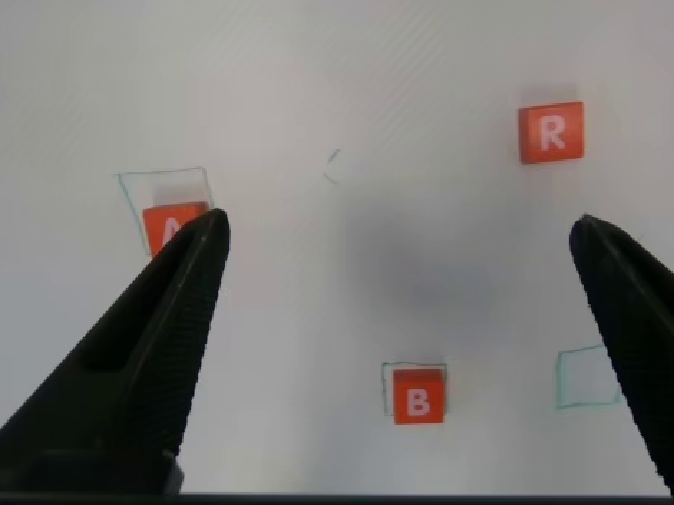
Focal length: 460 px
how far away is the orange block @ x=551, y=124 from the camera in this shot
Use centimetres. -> About 23.9 centimetres from the camera.
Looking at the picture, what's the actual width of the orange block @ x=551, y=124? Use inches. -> 1.2 inches wide.
